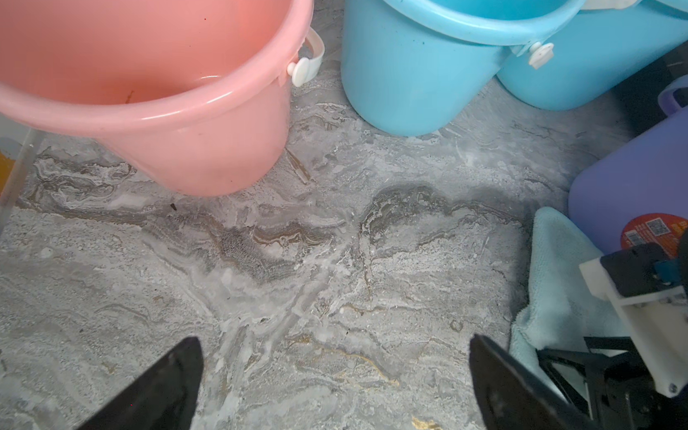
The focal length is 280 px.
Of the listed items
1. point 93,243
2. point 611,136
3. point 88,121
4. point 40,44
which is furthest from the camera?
point 611,136

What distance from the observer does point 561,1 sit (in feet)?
0.700

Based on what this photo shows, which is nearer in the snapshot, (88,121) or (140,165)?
(88,121)

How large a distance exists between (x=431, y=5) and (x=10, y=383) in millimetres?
439

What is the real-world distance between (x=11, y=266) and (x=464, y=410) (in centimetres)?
43.9

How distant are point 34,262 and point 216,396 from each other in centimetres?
20.8

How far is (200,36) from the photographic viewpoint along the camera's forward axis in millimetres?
281

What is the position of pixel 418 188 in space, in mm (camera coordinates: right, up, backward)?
(81, 28, -305)

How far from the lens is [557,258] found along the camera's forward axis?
0.309 meters

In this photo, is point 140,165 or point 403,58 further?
point 403,58

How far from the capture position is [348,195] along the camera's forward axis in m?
0.293

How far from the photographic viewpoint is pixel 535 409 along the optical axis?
0.071 meters

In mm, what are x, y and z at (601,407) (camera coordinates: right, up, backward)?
(192, -134, -220)

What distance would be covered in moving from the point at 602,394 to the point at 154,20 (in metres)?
0.483

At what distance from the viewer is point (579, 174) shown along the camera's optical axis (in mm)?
339

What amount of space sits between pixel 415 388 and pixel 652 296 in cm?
18.7

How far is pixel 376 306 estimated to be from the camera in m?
0.274

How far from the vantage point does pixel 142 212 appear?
270mm

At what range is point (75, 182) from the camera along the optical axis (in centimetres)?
27.3

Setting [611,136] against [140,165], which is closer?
[140,165]

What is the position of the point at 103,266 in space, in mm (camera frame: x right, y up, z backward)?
(-226, -45, -261)

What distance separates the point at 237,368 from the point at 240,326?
1.26 inches

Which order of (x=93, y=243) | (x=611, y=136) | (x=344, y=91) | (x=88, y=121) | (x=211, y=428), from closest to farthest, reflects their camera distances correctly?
(x=88, y=121) → (x=211, y=428) → (x=93, y=243) → (x=344, y=91) → (x=611, y=136)
